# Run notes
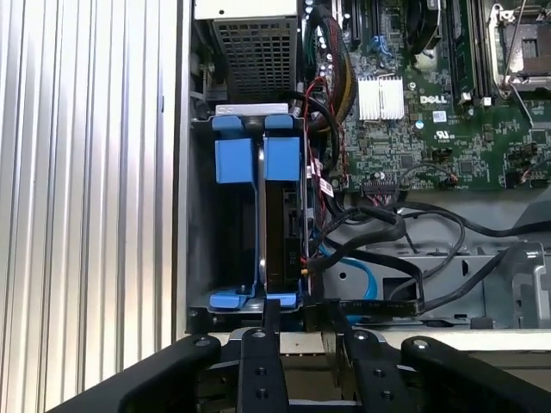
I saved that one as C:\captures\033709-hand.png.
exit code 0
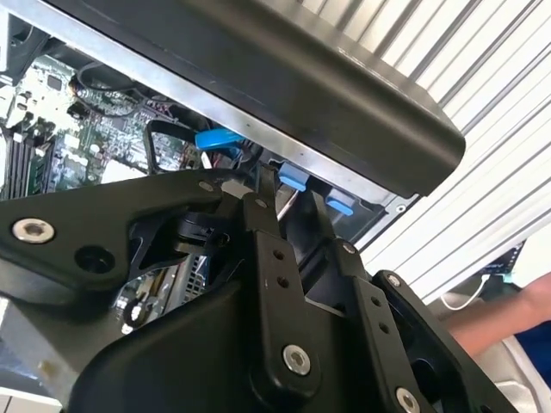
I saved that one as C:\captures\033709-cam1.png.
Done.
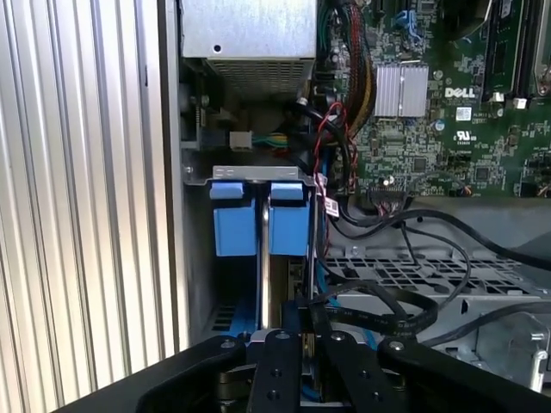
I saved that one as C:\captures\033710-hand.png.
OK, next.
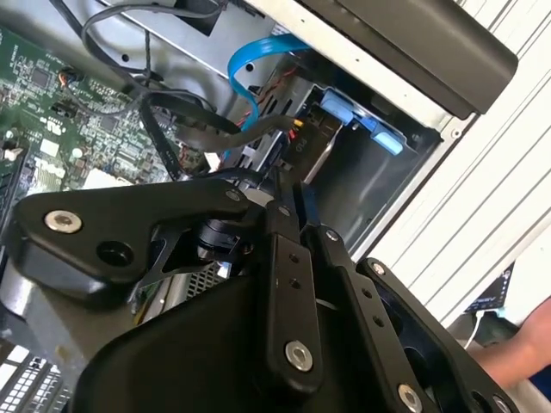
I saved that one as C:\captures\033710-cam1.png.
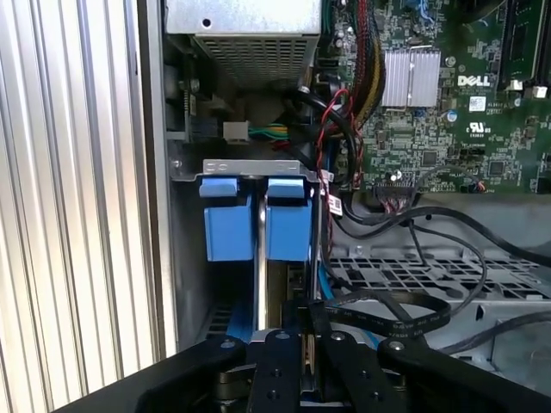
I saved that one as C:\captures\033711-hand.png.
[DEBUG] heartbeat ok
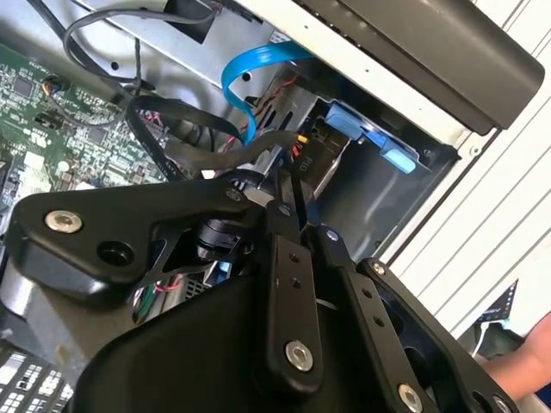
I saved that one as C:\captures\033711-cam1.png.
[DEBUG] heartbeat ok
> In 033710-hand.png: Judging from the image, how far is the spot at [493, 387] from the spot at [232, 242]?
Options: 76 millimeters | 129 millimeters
129 millimeters
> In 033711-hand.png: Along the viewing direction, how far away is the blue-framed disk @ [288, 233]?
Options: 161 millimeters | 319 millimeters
161 millimeters
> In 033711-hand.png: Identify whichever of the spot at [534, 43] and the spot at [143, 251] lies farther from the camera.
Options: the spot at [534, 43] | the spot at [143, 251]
the spot at [143, 251]
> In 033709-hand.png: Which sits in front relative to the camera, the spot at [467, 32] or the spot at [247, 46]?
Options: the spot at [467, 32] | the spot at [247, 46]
the spot at [247, 46]
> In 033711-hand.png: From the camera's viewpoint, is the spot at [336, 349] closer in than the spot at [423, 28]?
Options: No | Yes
Yes
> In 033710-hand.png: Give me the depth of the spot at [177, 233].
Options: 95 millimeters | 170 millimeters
170 millimeters
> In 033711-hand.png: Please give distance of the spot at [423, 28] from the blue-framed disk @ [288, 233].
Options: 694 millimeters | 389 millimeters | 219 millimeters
219 millimeters
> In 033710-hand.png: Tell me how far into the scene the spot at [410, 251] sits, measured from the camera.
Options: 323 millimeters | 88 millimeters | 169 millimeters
323 millimeters
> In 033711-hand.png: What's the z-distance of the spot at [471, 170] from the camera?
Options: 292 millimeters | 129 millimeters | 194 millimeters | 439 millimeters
292 millimeters
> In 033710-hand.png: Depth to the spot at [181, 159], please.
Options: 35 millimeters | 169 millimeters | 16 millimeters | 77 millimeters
169 millimeters
